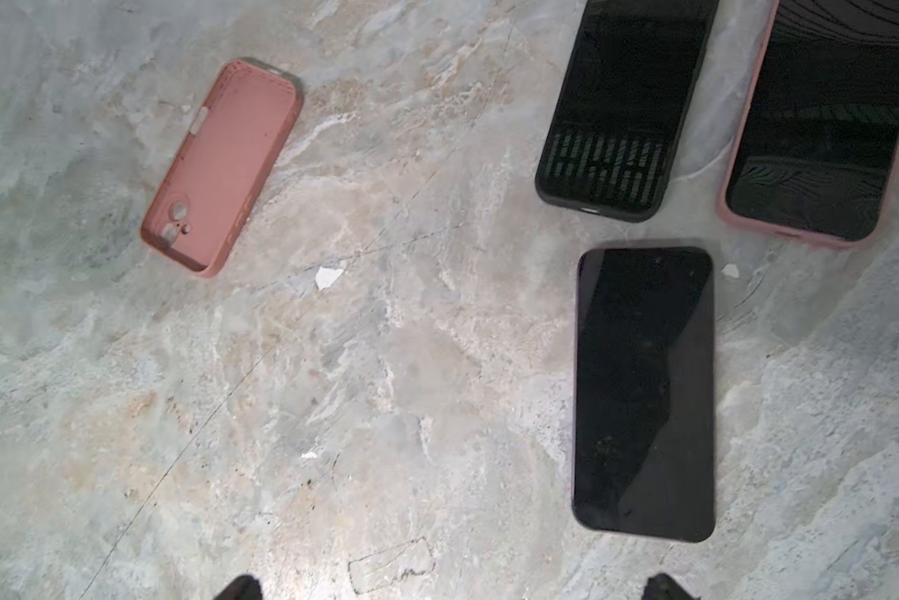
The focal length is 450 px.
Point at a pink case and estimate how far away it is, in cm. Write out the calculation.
Location: (224, 165)
Endpoints: (173, 260), (269, 70)
Size in pixels = √((269 - 173)² + (260 - 70)²) = 213 px
True size ≈ 15.3 cm
Depth = focal length · true size / size in pixels = 450 · 15.3 / 213 = 32.3 cm
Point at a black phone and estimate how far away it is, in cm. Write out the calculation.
Location: (629, 84)
Endpoints: (568, 64), (690, 99)
Size in pixels = √((690 - 568)² + (99 - 64)²) = 127 px
True size ≈ 7.4 cm
Depth = focal length · true size / size in pixels = 450 · 7.4 / 127 = 26.2 cm
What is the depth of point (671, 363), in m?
0.24
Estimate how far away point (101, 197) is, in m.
0.37
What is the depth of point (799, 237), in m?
0.24
